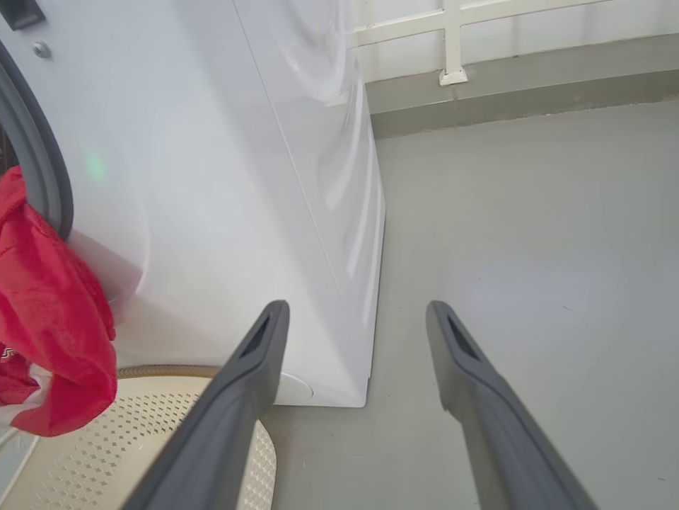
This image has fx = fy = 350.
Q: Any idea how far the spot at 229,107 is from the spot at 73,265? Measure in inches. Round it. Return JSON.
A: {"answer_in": 8}
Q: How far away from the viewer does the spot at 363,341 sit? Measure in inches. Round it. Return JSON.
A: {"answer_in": 17}
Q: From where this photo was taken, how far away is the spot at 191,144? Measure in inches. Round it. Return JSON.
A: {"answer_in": 8}
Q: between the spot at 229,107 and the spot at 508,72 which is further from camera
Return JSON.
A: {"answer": "spot at 508,72"}
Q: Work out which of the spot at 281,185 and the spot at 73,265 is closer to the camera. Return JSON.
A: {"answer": "spot at 281,185"}
